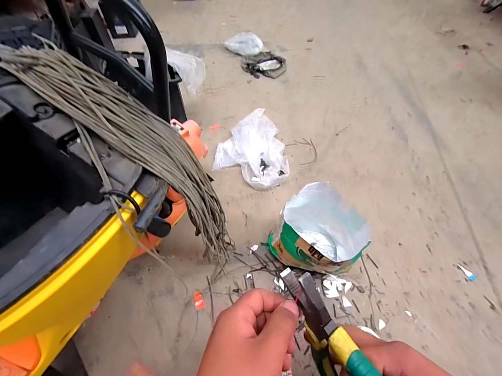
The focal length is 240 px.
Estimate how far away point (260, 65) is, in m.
1.591
